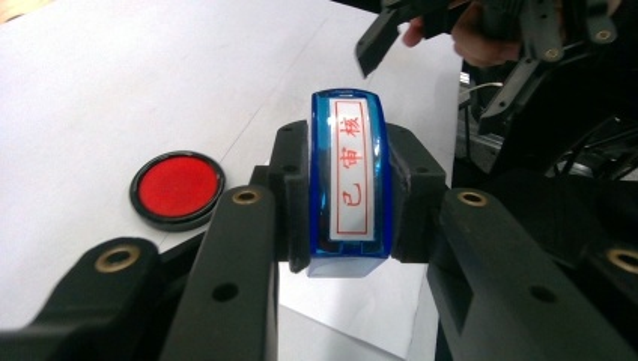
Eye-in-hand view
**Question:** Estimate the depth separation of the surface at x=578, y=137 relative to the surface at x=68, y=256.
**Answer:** Depth difference is 17.3 centimetres.

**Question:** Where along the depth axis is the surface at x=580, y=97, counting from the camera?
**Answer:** Roughly 33.9 centimetres.

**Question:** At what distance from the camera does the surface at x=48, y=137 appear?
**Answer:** About 27.0 centimetres.

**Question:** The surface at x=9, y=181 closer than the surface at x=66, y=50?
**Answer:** yes

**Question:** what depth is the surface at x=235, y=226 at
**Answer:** Somewhere near 6.9 centimetres.

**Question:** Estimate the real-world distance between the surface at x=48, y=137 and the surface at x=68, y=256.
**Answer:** Looks like 11.9 centimetres.

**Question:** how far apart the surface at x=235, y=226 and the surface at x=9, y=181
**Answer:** I'd say 27.3 centimetres.

